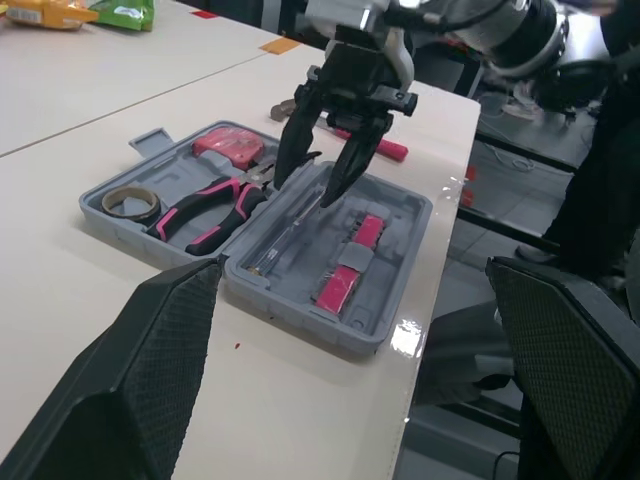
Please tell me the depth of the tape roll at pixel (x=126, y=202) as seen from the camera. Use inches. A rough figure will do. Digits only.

12

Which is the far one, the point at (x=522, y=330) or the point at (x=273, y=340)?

point at (x=273, y=340)

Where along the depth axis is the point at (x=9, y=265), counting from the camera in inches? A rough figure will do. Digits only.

10

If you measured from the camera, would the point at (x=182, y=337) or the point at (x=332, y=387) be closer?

point at (x=182, y=337)

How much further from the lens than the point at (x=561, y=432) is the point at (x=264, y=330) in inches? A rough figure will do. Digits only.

7

